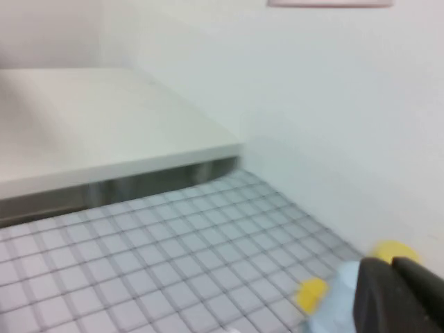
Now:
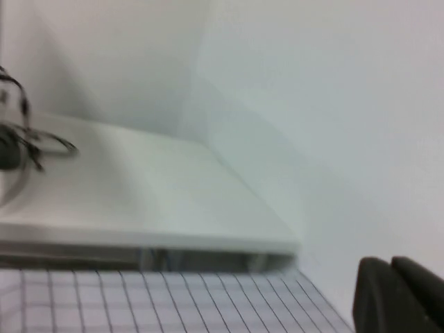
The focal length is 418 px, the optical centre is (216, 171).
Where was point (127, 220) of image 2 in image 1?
[58, 163]
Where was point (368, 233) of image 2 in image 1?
[303, 117]
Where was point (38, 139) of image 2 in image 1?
out of view
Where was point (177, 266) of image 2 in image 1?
[126, 196]
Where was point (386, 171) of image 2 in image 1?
[309, 49]
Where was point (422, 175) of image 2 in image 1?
[343, 44]
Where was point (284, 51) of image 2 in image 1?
out of view
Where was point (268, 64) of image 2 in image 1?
out of view
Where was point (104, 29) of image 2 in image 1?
out of view
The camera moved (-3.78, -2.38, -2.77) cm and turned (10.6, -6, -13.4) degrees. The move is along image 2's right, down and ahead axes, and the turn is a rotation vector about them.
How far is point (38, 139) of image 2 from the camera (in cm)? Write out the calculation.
Same point in image 1: out of view, so can't triangulate
Depth ≈ 98.7 cm
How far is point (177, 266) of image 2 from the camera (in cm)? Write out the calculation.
Same point in image 1: (126, 196)
Lens distortion: small
With the camera's turn undone = (126, 196) rotated by (-10.6, 6, 13.4) degrees = (157, 257)
Disparity in x = 157 − 177 = -20 px
Pixels from centre = 157 − 216 = -59 px
Depth = (focal length × move right − pixels from centre × move ahead) ÷ disparity = (418 × (-3.78) − (-59) × (-2.77)) ÷ (-20) = (-1580.04 − 163.43) ÷ (-20) = -1743.47 ÷ (-20) = 87.2 cm
